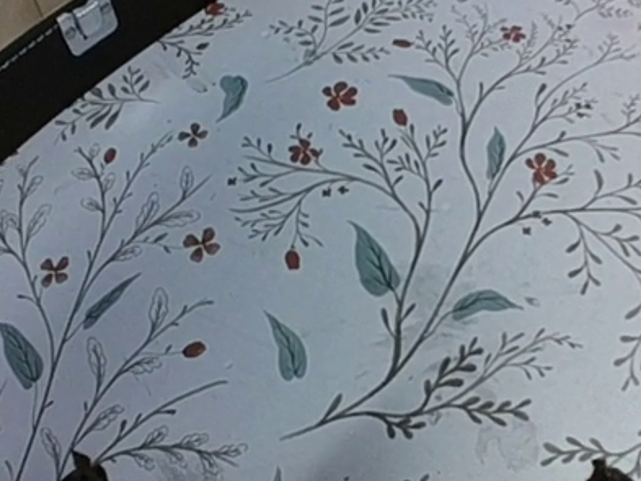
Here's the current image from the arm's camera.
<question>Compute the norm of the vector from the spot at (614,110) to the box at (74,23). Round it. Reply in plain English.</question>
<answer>The straight-line distance between the spot at (614,110) and the box at (74,23) is 26 cm.</answer>
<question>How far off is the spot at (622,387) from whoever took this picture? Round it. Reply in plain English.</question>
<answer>The estimated depth of the spot at (622,387) from the camera is 18 cm.</answer>
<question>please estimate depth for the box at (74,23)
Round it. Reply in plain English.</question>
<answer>From the lens, the box at (74,23) is about 22 cm away.</answer>
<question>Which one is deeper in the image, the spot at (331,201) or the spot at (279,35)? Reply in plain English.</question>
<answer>Seen from the camera, of the spot at (279,35) and the spot at (331,201) the further one is the spot at (279,35).</answer>
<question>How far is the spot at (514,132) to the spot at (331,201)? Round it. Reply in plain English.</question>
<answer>Measured in 3D, the distance from the spot at (514,132) to the spot at (331,201) is 9 cm.</answer>
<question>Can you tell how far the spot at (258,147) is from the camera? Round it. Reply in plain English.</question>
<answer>From the viewpoint of this photo, the spot at (258,147) is 23 cm away.</answer>
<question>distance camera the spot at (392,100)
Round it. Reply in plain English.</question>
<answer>The distance from the camera to the spot at (392,100) comes out to 24 cm.</answer>
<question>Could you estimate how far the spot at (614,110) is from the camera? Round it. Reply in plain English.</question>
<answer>The spot at (614,110) appears at a camera distance of 24 cm.</answer>
